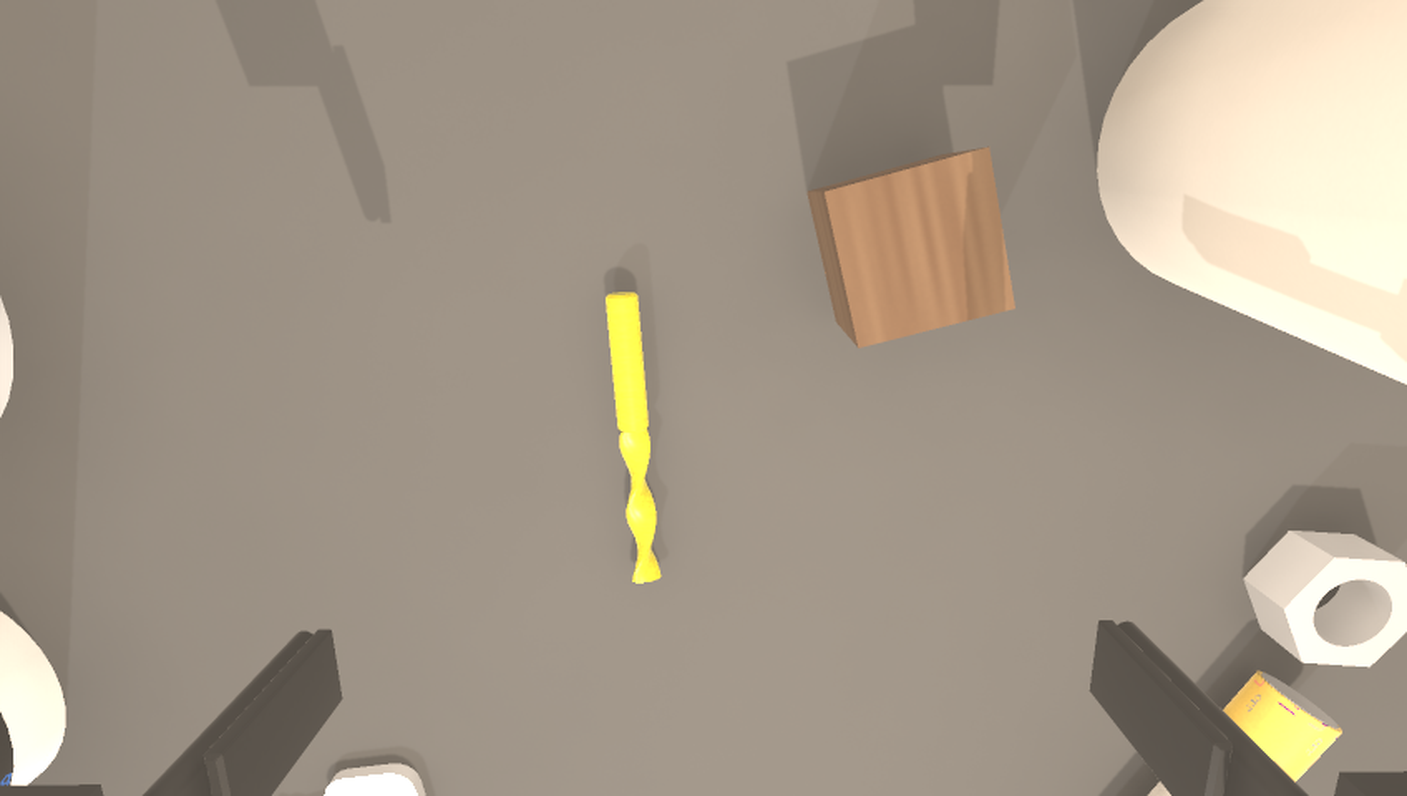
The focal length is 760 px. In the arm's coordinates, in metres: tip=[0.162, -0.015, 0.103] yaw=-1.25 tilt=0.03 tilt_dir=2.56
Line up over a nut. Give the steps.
Nut: pixel (1346, 614)
Where the gripper would land: (717, 473)
Offset right in the picture ≈ 0.143 m
Offset up in the picture ≈ -0.033 m
Picture right, in the arm's axes = (cos(yaw), sin(yaw)) = (cos(-1.25), sin(-1.25)) = (0.315, -0.949)
Picture up, in the arm's axes = (-sin(yaw), cos(yaw)) = (0.949, 0.315)
Move = offset right · picture right + offset up · picture up = 0.143 · (0.315, -0.949) + (-0.033) · (0.949, 0.315) = (0.014, -0.146) m
Goal = tip + move = (0.162, -0.015) + (0.014, -0.146) = (0.176, -0.161) m
Distance to move = √(0.014² + (-0.146)²) = 0.147 m
Lined up already (within 0.02 m)? 0.147 ≥ 0.02, so no
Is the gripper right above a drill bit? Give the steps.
Drill bit: pixel (632, 423)
Where the gripper would land: (717, 473)
Offset right in the picture ≈ -0.018 m
Offset up in the picture ≈ 0.015 m
Picture right, in the arm's axes = (cos(yaw), sin(yaw)) = (cos(-1.25), sin(-1.25)) = (0.315, -0.949)
Picture up, in the arm's axes = (-sin(yaw), cos(yaw)) = (0.949, 0.315)
Move = offset right · picture right + offset up · picture up = -0.018 · (0.315, -0.949) + 0.015 · (0.949, 0.315) = (0.009, 0.022) m
Goal = tip + move = (0.162, -0.015) + (0.009, 0.022) = (0.171, 0.007) m
Distance to move = √(0.009² + 0.022²) = 0.024 m
Lined up (within 0.02 m)? 0.024 ≥ 0.02, so no
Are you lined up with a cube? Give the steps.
Cube: pixel (913, 247)
Where the gripper would land: (717, 473)
Offset right in the picture ≈ 0.034 m
Offset up in the picture ≈ 0.053 m
Picture right, in the arm's axes = (cos(yaw), sin(yaw)) = (cos(-1.25), sin(-1.25)) = (0.315, -0.949)
Picture up, in the arm's axes = (-sin(yaw), cos(yaw)) = (0.949, 0.315)
Move = offset right · picture right + offset up · picture up = 0.034 · (0.315, -0.949) + 0.053 · (0.949, 0.315) = (0.061, -0.016) m
Goal = tip + move = (0.162, -0.015) + (0.061, -0.016) = (0.223, -0.031) m
Distance to move = √(0.061² + (-0.016)²) = 0.063 m
Lined up (within 0.02 m)? 0.063 ≥ 0.02, so no
